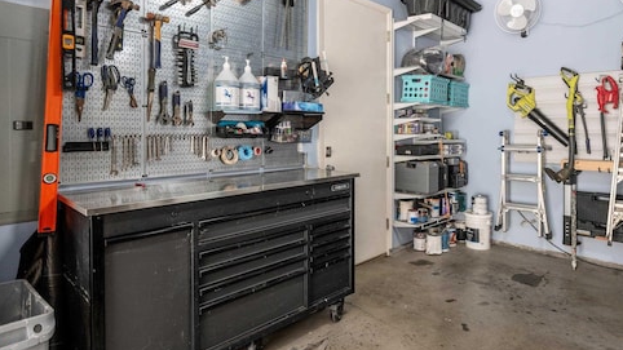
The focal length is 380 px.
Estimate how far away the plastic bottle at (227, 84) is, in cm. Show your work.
Edge pixels: (226, 56), (226, 111)
True size ~ 33.0 cm
Size in pixels = 111 - 56 = 55 px
Depth = focal length * true size / size in pixels = 380 * 33.0 / 55 = 228.0 cm
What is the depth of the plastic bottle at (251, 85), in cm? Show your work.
Edge pixels: (249, 59), (250, 111)
True size ~ 33.0 cm
Size in pixels = sqrt((250 - 249)**2 + (111 - 59)**2) = 52 px
Depth = focal length * true size / size in pixels = 380 * 33.0 / 52 = 241.2 cm
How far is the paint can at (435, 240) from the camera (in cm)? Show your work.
Edge pixels: (434, 229), (434, 255)
True size ~ 25.7 cm
Size in pixels = 255 - 229 = 26 px
Depth = focal length * true size / size in pixels = 380 * 25.7 / 26 = 375.6 cm
